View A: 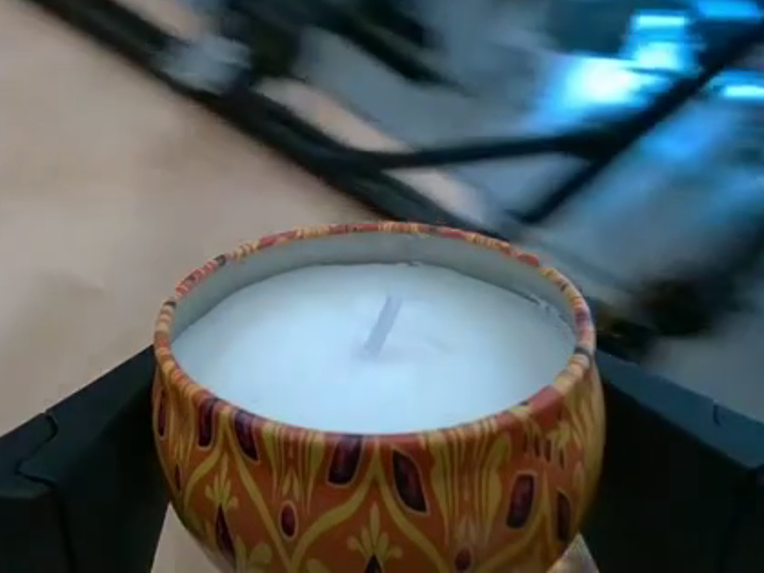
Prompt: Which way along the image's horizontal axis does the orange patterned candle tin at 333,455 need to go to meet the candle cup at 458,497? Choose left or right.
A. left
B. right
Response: B. right

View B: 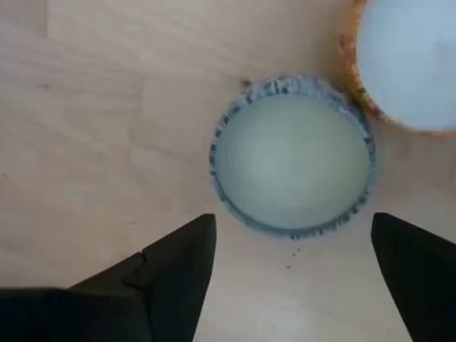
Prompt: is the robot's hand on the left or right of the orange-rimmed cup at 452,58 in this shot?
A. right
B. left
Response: B. left

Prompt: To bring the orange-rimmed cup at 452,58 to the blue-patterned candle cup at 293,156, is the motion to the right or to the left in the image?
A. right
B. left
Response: B. left

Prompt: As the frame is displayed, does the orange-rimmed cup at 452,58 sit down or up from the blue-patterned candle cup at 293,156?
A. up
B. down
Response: A. up

